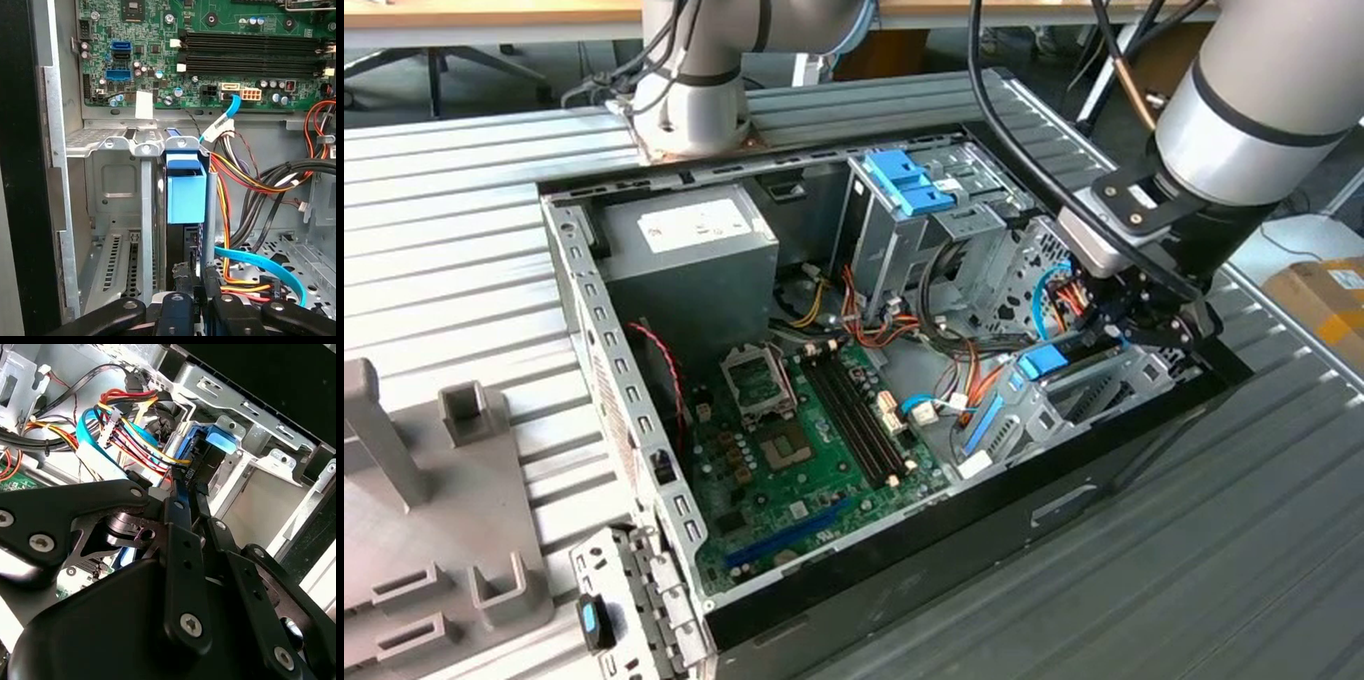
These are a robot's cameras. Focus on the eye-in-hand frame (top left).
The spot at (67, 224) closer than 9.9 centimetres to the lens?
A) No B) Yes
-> A
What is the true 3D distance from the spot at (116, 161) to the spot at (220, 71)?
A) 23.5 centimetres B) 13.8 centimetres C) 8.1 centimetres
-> B
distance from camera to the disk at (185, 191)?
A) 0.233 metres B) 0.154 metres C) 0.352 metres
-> B
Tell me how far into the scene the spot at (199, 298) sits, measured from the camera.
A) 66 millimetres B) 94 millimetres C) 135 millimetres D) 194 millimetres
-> C
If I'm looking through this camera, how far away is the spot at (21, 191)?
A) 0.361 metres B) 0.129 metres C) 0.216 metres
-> B
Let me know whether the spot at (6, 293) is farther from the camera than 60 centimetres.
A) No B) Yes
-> A
